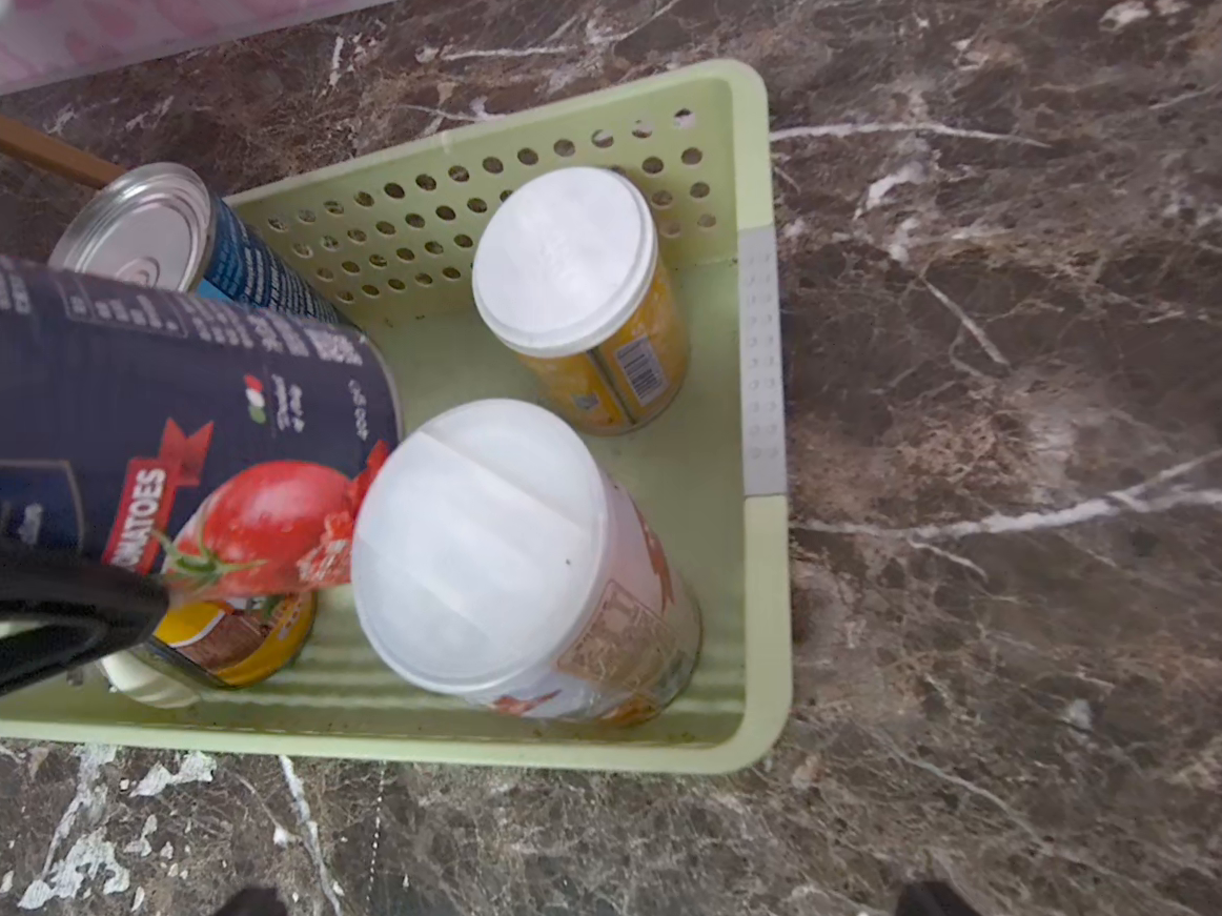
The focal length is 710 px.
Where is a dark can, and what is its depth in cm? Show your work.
Location: (157, 430)
Endpoints: (58, 548), (115, 280)
Size in the image = √((115 - 58)² + (548 - 280)²) = 274 px
Actual size ≈ 5.5 cm
Depth = focal length × actual size / size in the image = 710 × 5.5 / 274 = 14.3 cm
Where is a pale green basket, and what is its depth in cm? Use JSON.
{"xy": [373, 224], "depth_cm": 30.4}
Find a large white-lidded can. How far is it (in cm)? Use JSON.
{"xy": [528, 606], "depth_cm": 15.4}
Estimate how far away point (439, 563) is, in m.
0.165
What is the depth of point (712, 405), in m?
0.288
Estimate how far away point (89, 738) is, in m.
0.239
